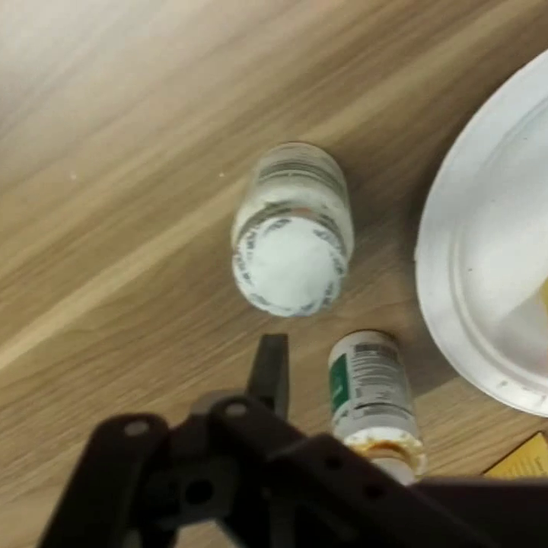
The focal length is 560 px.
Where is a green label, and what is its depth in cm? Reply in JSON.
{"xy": [340, 367], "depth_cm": 28.5}
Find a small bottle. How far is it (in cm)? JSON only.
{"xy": [374, 421], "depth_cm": 24.3}
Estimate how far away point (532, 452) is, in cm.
33.6
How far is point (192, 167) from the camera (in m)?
0.259
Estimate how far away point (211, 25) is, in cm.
23.1
